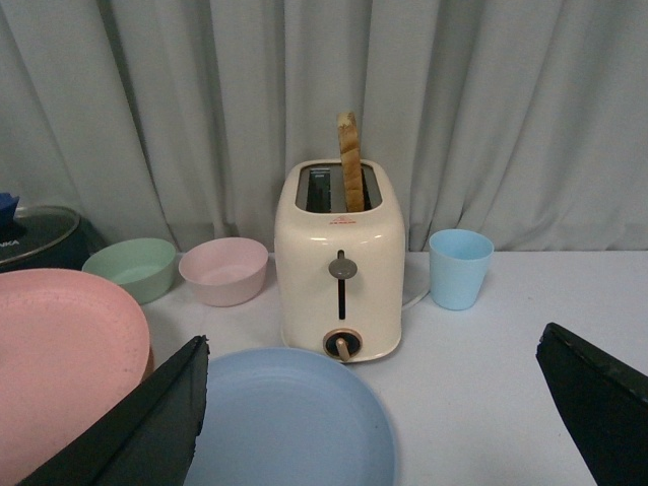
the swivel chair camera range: No swivel chair in view
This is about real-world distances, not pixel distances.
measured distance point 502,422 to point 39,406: 43 cm
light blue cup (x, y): 459,267
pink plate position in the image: 59,365
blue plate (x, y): 287,419
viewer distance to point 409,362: 44 cm
